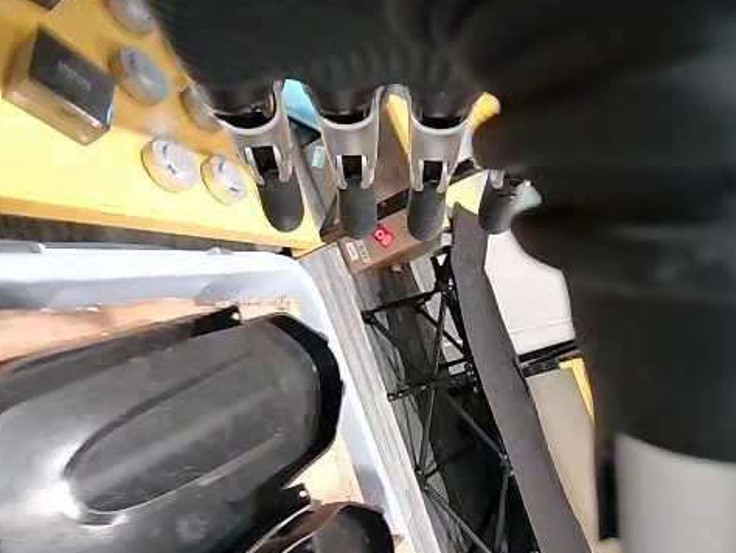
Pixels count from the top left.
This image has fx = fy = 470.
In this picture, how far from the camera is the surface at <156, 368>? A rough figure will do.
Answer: It's roughly 0.28 m from the lens.
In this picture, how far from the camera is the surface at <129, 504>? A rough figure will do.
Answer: It's roughly 0.23 m from the lens.
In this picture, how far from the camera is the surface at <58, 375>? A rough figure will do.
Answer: It's roughly 0.23 m from the lens.
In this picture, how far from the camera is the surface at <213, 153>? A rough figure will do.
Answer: It's roughly 0.83 m from the lens.
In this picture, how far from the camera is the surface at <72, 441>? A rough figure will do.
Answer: It's roughly 0.22 m from the lens.
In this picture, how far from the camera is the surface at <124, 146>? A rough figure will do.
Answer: It's roughly 0.70 m from the lens.
